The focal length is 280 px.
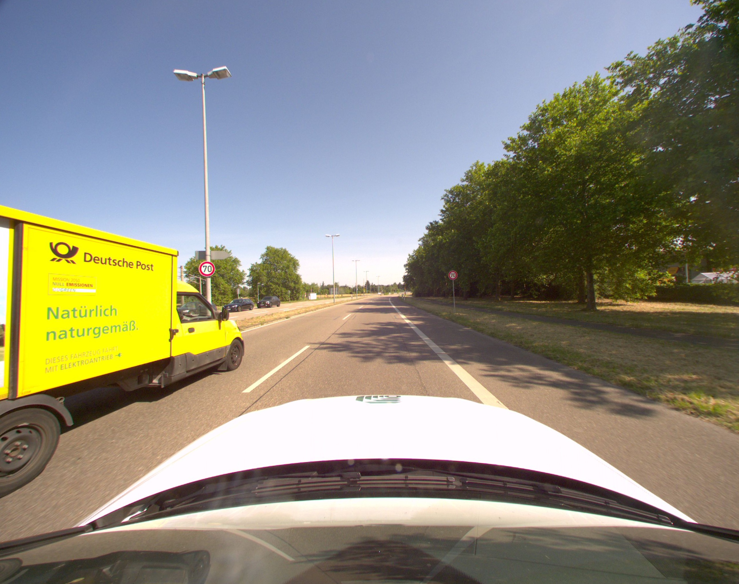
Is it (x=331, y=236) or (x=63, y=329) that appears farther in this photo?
(x=331, y=236)

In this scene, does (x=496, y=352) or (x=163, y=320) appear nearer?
(x=163, y=320)

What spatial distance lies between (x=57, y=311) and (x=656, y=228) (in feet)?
89.1

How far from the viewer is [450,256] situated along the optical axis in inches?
1221

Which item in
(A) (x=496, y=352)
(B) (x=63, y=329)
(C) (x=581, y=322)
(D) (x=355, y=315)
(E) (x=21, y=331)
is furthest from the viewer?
(D) (x=355, y=315)

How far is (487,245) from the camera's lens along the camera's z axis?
2387cm

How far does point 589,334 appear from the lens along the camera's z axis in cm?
896

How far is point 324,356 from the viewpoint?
274 inches

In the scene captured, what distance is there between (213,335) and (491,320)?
503 inches

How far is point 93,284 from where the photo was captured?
9.26ft

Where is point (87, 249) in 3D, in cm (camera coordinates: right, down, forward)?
(-286, -40, 275)

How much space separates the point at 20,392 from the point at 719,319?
23861 mm

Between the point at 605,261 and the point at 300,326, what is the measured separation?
18.7 m

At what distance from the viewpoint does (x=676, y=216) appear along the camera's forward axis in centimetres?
1479

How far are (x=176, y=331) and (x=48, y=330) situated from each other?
64.1 inches

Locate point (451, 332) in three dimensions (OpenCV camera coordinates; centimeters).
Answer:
(288, 158, 1041)

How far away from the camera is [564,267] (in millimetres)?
18583

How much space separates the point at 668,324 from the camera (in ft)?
37.2

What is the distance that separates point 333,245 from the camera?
41640 mm

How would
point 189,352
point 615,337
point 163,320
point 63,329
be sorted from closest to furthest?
point 63,329 → point 189,352 → point 163,320 → point 615,337

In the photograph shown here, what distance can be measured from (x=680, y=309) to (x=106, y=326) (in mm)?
30590

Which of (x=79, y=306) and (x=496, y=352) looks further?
(x=496, y=352)

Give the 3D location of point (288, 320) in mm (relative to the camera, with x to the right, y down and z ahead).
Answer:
(-5064, 1750, 16274)
